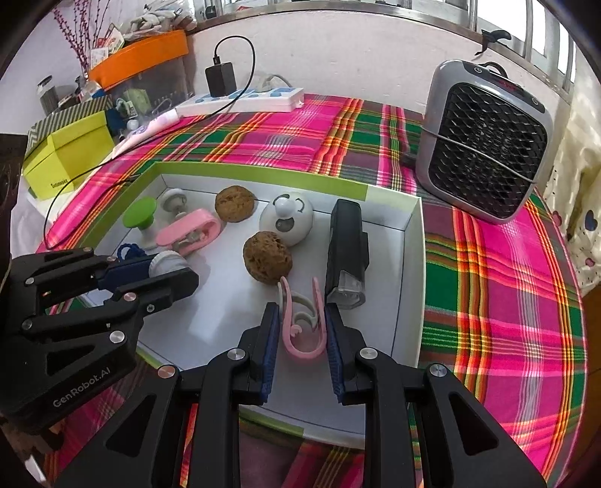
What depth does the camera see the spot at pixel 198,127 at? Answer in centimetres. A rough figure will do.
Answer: 31 centimetres.
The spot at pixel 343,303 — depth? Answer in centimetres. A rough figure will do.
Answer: 12 centimetres.
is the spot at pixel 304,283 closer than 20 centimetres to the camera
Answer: Yep.
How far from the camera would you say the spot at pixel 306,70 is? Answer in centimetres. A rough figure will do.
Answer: 38 centimetres.
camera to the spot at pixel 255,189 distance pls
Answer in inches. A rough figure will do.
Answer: 7 inches.
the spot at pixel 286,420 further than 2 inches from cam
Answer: Yep.
